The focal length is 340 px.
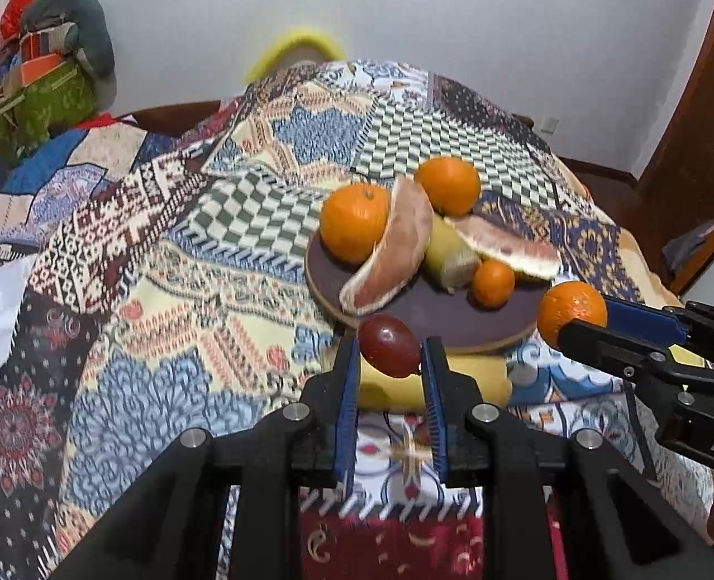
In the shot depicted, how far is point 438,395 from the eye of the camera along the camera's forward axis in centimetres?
8.8

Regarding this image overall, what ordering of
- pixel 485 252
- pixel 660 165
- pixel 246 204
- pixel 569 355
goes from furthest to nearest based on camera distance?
pixel 660 165, pixel 246 204, pixel 485 252, pixel 569 355

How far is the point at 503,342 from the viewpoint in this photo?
0.642 feet

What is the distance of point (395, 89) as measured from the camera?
19.34 inches

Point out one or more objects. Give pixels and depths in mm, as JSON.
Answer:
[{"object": "dark round plate", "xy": [437, 319], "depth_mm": 231}, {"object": "small dark red oval fruit", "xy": [387, 342], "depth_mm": 120}, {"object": "patchwork cloth", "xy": [169, 291], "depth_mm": 218}, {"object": "small mandarin", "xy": [493, 281], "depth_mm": 223}]

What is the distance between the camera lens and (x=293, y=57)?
112.4 centimetres

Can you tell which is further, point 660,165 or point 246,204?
point 660,165

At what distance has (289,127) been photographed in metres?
0.404

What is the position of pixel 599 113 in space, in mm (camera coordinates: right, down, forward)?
(1307, -947, 1344)

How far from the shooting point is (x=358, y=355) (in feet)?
0.375

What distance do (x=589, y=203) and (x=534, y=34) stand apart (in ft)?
4.070

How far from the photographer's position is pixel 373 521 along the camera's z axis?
147 millimetres

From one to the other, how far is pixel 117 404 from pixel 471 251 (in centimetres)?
25.6

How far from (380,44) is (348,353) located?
1.411 m

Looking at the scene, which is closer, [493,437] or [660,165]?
[493,437]

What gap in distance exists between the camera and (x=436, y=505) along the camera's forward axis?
0.502 feet

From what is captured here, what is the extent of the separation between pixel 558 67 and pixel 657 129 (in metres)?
0.926

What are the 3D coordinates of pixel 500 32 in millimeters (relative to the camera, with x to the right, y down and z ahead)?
(582, -1080, 1048)
